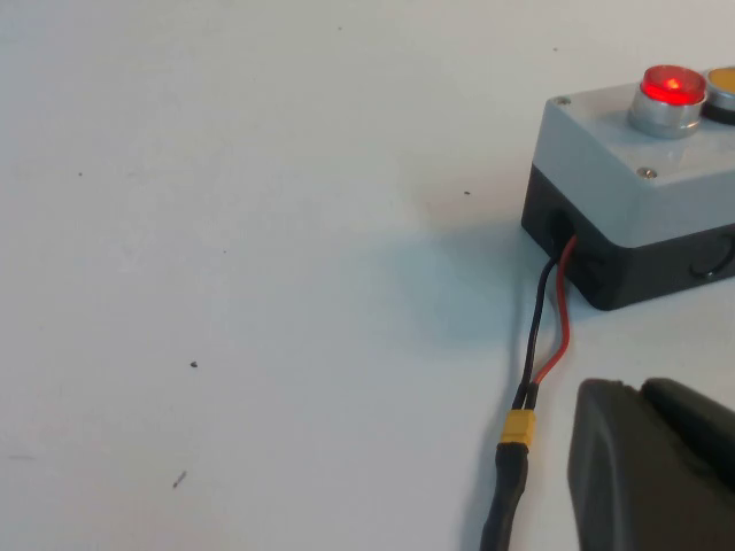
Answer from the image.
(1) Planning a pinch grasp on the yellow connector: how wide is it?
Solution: About 0.4 inches, judging by the image.
